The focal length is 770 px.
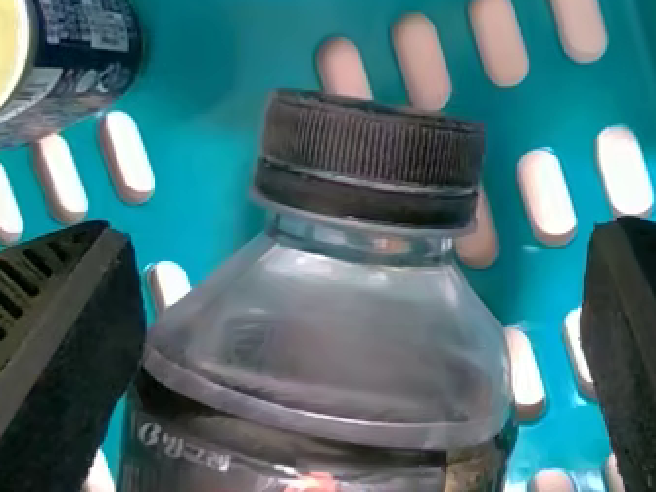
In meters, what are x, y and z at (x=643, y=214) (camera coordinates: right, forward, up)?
(0.070, 0.164, 0.007)

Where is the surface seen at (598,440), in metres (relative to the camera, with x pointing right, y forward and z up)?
(0.063, 0.176, -0.045)

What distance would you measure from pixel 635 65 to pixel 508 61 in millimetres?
28

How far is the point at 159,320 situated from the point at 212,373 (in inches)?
0.80

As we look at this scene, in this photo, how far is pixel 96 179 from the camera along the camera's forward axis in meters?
0.189

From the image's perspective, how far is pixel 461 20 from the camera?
164 mm

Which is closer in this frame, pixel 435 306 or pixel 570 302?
pixel 435 306

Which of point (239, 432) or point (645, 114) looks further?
point (645, 114)

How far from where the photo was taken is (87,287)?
0.106 metres

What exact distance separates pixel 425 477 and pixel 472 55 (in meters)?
0.092

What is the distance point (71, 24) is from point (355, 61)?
5.9cm

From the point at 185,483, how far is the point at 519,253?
88 mm

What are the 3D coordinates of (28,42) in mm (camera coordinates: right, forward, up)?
(-50, 133, 35)

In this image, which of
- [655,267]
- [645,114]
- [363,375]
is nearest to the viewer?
[655,267]

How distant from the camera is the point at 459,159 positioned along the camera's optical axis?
4.94 inches

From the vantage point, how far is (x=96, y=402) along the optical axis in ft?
0.360

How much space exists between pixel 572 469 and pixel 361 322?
0.085 m

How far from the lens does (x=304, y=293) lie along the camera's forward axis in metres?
0.129

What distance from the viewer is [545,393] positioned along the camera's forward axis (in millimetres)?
177

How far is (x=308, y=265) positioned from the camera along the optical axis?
131 millimetres

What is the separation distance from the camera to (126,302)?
12.0 centimetres

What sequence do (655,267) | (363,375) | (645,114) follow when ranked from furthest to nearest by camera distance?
1. (645,114)
2. (363,375)
3. (655,267)

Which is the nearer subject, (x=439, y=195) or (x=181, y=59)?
(x=439, y=195)
